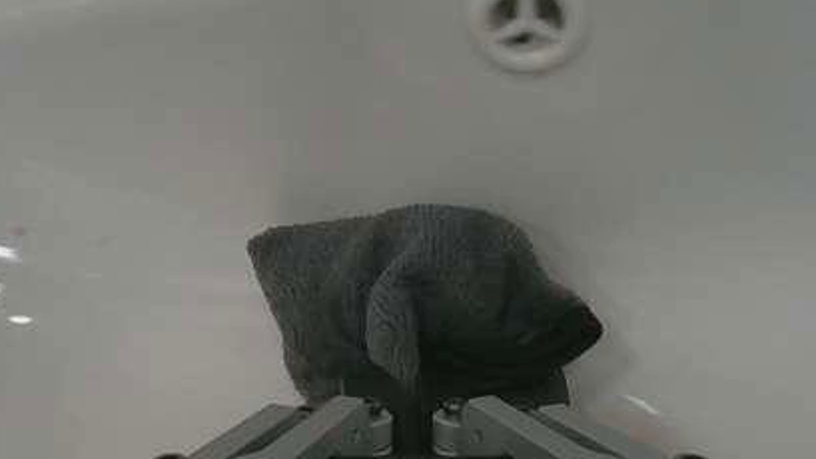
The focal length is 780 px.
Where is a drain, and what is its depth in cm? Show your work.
Position in the image: (525, 12)
Edge pixels: (469, 19), (583, 19)
Apparent size = 583 − 469 = 114 px
True size ≈ 2.7 cm
Depth = focal length × true size ÷ apparent size = 780 × 2.7 ÷ 114 = 18.5 cm
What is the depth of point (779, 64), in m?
0.181
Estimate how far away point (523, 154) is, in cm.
20.9
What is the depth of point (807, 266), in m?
0.206
